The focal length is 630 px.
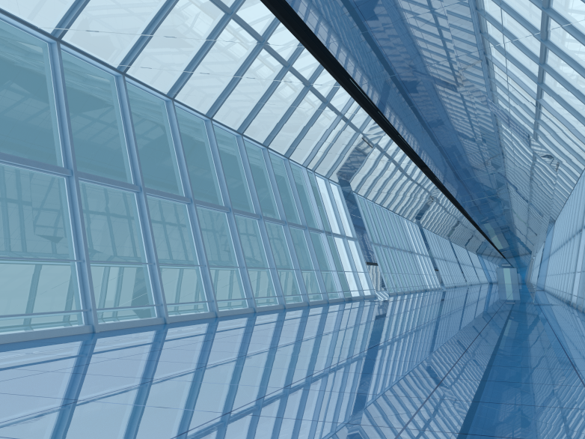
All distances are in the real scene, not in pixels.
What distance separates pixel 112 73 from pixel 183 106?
279cm

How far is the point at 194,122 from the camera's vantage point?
40.4 metres

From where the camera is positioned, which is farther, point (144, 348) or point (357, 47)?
point (357, 47)

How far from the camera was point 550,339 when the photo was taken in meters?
9.12

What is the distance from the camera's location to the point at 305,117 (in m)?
13.2

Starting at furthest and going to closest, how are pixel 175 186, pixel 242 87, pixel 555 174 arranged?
1. pixel 175 186
2. pixel 555 174
3. pixel 242 87

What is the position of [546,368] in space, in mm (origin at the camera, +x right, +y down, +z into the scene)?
(2239, 1242, 6275)

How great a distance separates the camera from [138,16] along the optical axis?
25.9 ft

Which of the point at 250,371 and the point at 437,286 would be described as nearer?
the point at 250,371

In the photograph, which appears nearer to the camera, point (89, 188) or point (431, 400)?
point (431, 400)

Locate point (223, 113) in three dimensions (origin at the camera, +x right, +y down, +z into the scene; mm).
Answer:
(-1601, -2400, 14601)

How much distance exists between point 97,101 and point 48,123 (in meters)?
4.32

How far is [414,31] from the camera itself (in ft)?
26.5

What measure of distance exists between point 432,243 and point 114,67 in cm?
4652

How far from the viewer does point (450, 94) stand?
36.9ft

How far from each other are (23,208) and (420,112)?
3886 cm

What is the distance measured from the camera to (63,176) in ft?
31.8

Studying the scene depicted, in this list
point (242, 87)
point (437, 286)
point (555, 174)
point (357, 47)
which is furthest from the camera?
point (437, 286)

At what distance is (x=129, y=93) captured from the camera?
142 feet

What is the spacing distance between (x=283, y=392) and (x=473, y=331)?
6.17m

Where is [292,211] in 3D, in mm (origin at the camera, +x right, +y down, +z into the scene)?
(-28, -524, 38308)

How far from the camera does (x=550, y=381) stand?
5.48m

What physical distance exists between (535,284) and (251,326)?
31882 millimetres
